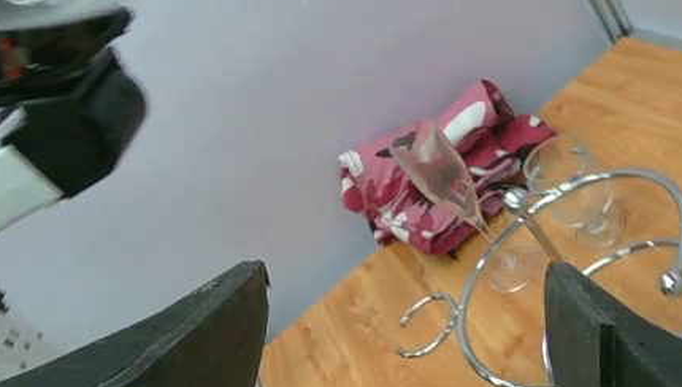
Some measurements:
How far does pixel [15, 132] lie from the point of view of this shot? [inches]
18.3 inches.
the camera and pixel [397, 297] less than 20 inches apart?
No.
which one is more distant pixel [151, 341] or pixel [619, 89]
Pixel [619, 89].
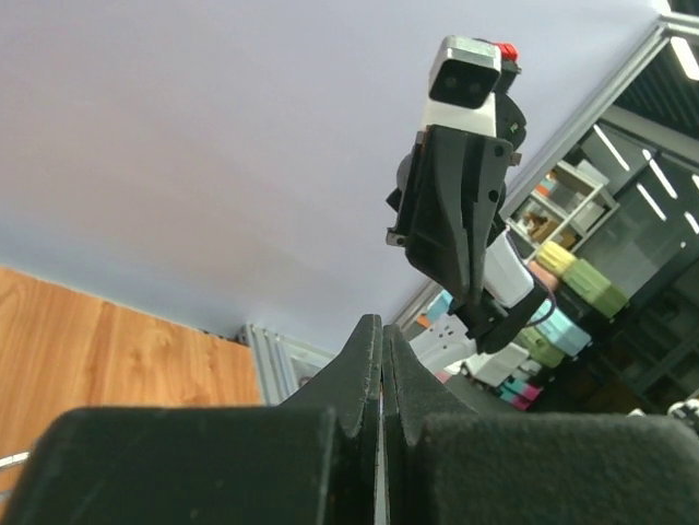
How far does pixel [502, 386] lie from the point of view of this shot? [inches]
161.4 inches.
the camera and pixel [293, 209] less than 47 inches apart?
Yes.
which one is more distant pixel [168, 120] or pixel [351, 219]
Pixel [351, 219].
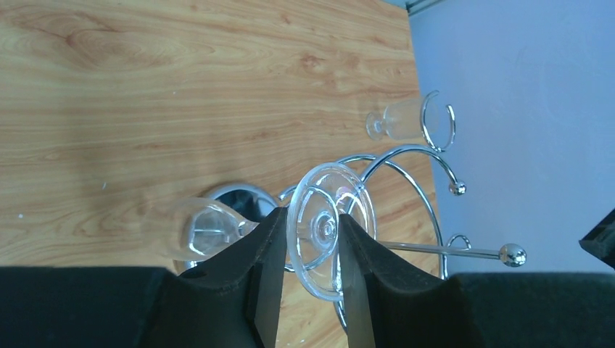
How far does pixel [432, 77] lie from the point of view of this shot? [inches]
31.2 inches.
the camera and pixel [464, 153] less than 20 inches apart?
No.
which one is more distant pixel [341, 128] or pixel [368, 279]
Pixel [341, 128].
